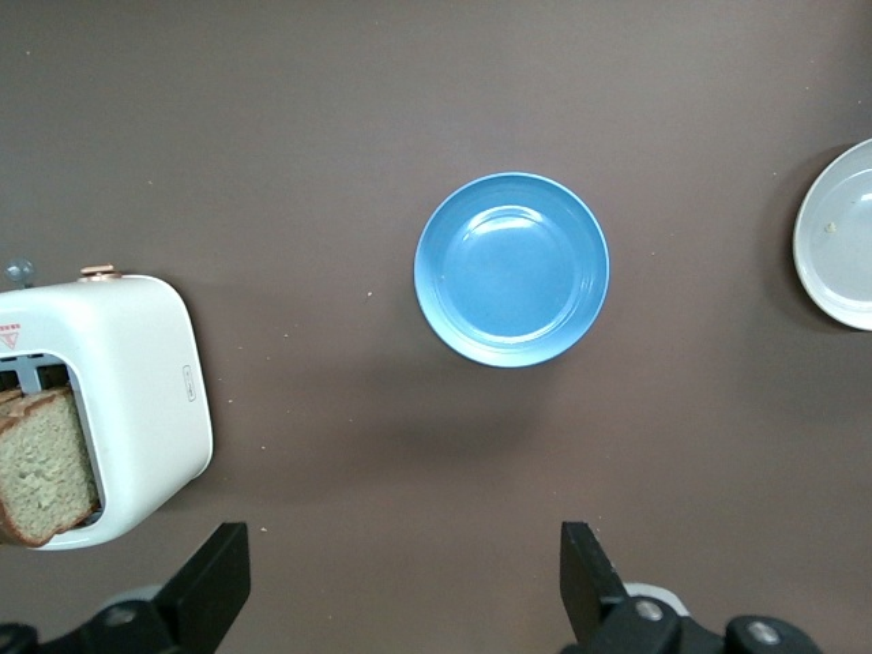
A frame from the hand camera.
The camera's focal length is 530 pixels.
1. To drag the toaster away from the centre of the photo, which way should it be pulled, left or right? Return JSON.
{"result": "left"}
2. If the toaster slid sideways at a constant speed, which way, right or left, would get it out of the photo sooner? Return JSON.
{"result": "left"}
